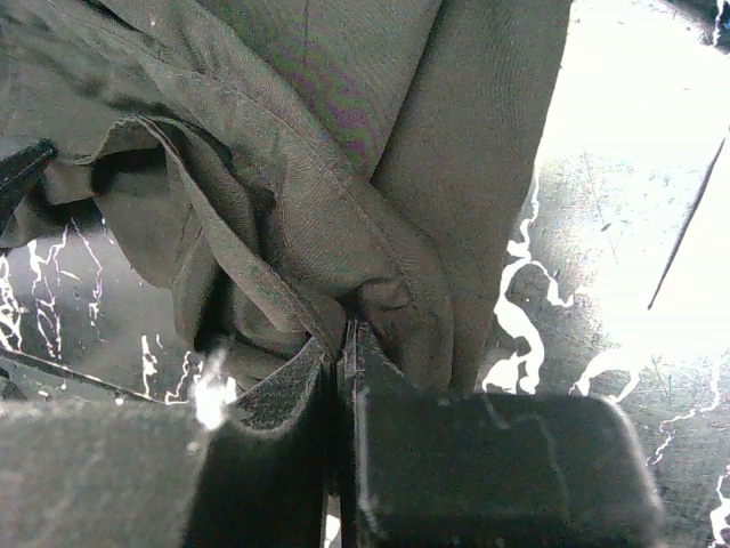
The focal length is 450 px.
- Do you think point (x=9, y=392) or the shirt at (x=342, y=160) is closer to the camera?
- The shirt at (x=342, y=160)
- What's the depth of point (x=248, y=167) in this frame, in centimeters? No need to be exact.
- 18 cm
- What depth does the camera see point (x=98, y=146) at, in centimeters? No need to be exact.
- 20 cm
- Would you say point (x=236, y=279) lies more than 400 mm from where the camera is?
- No
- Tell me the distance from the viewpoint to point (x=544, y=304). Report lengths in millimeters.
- 192 mm
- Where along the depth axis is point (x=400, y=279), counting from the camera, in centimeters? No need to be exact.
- 17 cm
